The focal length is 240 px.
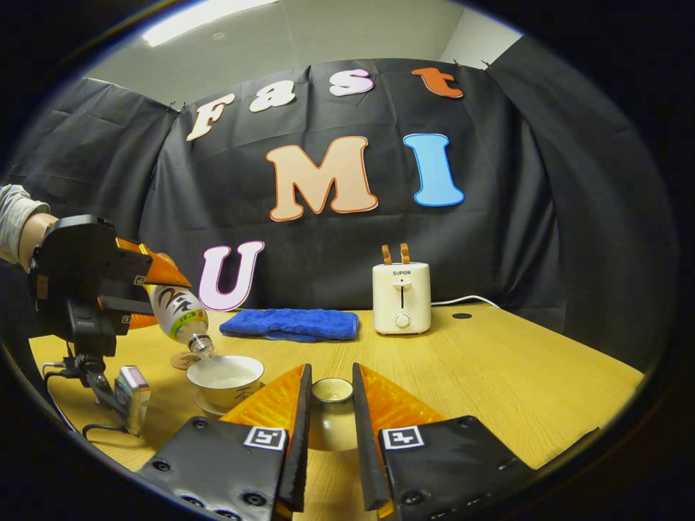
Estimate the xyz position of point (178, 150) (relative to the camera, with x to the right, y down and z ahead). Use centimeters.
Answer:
(-90.3, -69.0, 87.1)

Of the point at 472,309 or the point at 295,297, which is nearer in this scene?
the point at 472,309

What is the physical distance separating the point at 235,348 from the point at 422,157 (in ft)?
2.813

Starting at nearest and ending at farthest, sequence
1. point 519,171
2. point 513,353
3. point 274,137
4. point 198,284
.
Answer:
point 513,353, point 519,171, point 274,137, point 198,284

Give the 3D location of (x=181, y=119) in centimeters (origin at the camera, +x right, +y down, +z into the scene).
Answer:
(-96.8, -97.6, 85.6)

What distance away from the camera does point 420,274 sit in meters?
0.495

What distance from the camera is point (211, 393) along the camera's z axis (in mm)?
172

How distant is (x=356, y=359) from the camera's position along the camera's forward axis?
388mm

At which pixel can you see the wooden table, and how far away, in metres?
(486, 362), 0.308 metres

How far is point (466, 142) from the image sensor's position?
0.678 metres

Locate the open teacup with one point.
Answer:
[226,380]

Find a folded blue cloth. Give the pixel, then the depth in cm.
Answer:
(289, 323), 50.7 cm

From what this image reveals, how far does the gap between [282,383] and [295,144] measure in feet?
2.979

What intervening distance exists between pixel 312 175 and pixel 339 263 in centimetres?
37.3

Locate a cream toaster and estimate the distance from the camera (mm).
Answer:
(402, 297), 495 mm

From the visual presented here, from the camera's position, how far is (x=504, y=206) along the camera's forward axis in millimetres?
669

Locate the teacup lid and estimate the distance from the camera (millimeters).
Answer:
[331,409], 110 millimeters

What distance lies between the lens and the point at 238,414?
76mm

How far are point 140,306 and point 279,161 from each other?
0.747 metres

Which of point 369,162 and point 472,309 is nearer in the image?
point 472,309

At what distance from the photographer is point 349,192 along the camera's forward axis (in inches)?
30.02

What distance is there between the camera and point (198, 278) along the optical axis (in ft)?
2.873

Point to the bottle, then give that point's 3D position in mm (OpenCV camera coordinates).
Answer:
(180, 312), at (-216, 76, 236)
